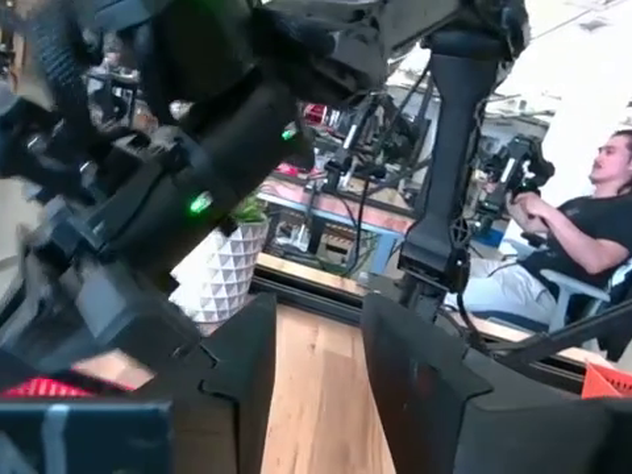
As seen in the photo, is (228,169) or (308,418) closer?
(228,169)

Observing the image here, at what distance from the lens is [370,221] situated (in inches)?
64.33

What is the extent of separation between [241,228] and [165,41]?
31.0cm

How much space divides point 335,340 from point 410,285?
136 millimetres

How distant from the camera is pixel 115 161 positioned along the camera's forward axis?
0.17 meters

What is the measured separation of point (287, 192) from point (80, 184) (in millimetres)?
1451

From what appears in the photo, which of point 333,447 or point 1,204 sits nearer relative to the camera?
point 333,447

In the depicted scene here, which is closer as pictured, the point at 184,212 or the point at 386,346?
the point at 386,346

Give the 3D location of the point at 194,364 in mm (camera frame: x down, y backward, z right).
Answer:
(20, -66, -19)

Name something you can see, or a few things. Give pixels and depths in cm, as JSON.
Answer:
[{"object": "table", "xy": [317, 374], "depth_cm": 45.6}]

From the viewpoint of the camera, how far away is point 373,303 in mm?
100

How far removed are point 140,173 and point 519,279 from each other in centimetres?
201.0

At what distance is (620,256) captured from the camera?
5.463ft

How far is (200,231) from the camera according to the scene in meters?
0.19

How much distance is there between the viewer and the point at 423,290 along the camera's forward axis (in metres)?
0.59

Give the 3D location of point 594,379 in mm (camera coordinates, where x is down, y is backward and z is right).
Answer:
(173, -534, 336)

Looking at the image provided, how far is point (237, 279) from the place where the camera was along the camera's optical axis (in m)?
0.49

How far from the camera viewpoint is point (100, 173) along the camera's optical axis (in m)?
0.17
